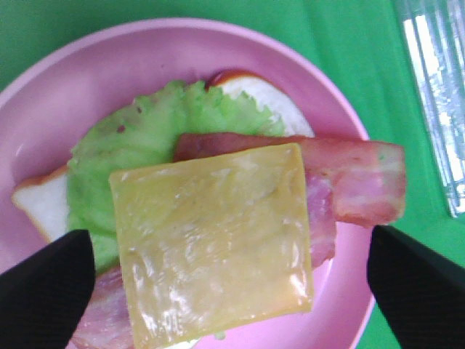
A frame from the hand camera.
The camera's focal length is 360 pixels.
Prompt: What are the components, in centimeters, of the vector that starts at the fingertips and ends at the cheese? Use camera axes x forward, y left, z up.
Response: (4.3, 0.8, -0.1)

